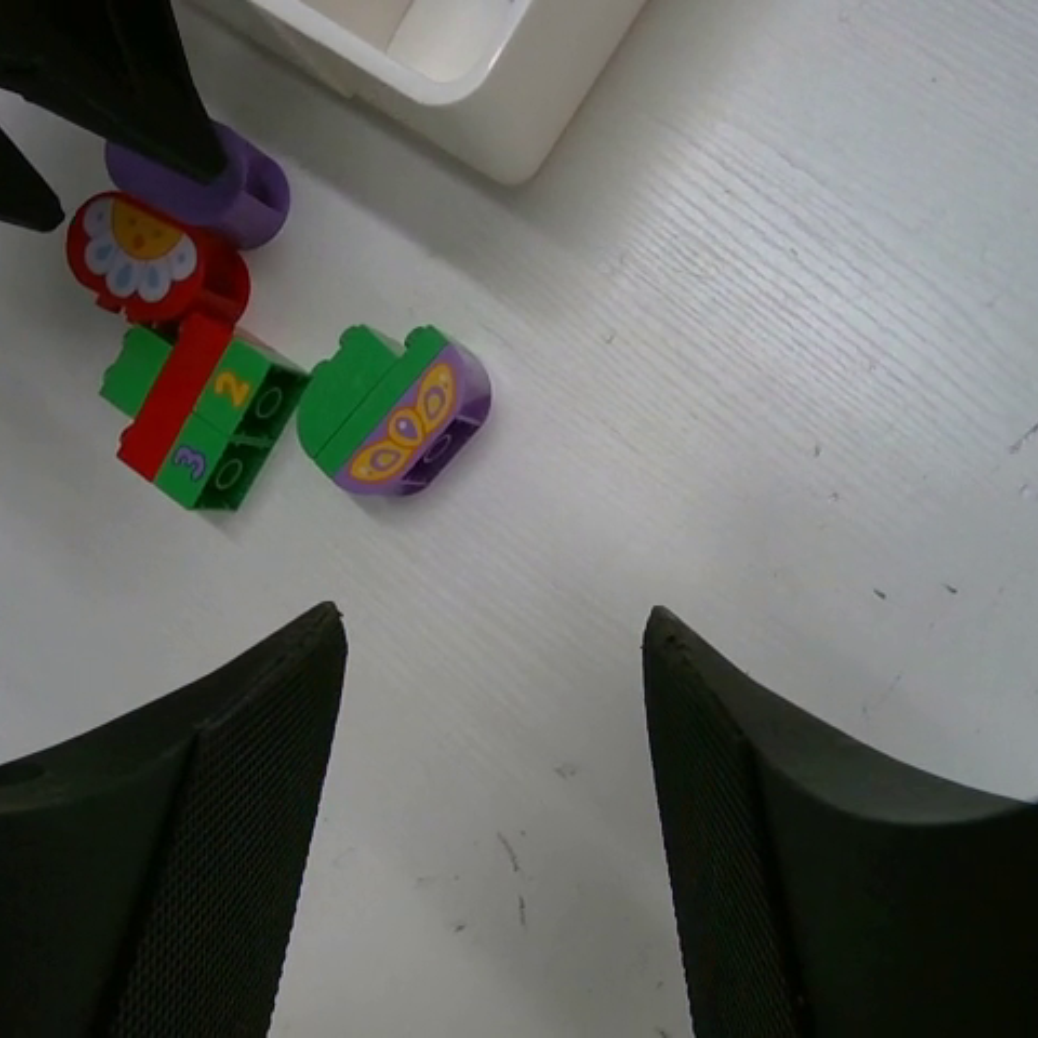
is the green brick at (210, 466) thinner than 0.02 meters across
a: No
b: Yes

a

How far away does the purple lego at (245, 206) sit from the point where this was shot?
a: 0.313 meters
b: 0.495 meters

a

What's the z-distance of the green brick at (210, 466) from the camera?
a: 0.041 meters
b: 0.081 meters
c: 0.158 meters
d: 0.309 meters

d

